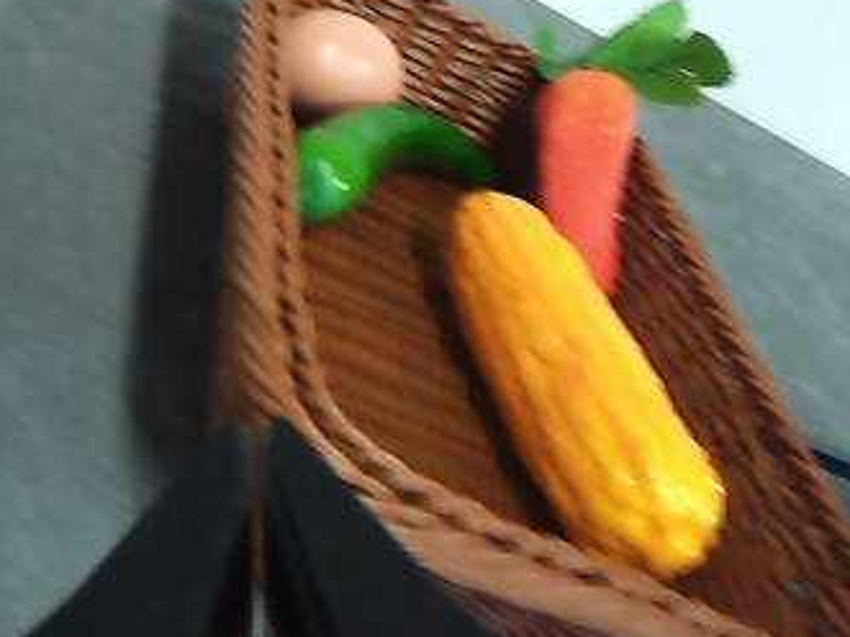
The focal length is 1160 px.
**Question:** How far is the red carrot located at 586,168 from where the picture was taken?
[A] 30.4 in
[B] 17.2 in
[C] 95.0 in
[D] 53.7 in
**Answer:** B

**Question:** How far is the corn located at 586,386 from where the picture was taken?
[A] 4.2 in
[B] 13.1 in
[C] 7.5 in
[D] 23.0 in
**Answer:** B

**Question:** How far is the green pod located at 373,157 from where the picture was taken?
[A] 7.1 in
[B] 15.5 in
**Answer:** B

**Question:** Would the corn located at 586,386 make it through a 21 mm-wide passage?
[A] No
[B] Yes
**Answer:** A

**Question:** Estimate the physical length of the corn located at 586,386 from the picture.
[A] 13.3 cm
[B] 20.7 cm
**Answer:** A

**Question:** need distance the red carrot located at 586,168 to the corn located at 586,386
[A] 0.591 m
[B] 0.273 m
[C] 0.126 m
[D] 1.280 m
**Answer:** C

